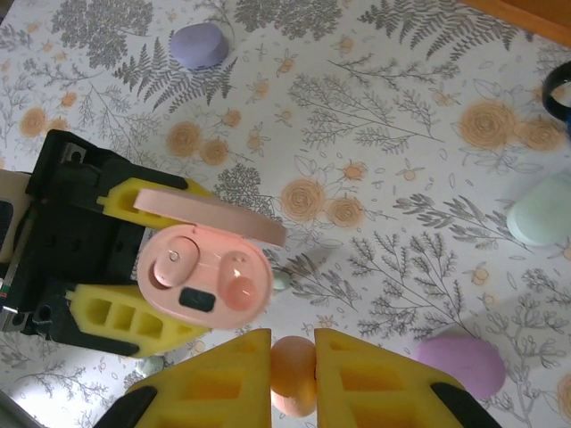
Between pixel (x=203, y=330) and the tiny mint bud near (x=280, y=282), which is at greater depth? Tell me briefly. That's the tiny mint bud near (x=280, y=282).
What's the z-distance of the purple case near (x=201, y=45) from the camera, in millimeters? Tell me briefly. Estimated at 358 mm.
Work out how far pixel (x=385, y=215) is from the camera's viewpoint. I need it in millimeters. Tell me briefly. Pixel (x=385, y=215) sits about 304 mm away.
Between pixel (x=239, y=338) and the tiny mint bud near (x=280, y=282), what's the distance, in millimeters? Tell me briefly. About 230 mm.
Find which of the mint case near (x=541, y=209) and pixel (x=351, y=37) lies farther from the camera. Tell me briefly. It's pixel (x=351, y=37).
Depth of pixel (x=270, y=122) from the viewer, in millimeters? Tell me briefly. Pixel (x=270, y=122) sits about 349 mm away.
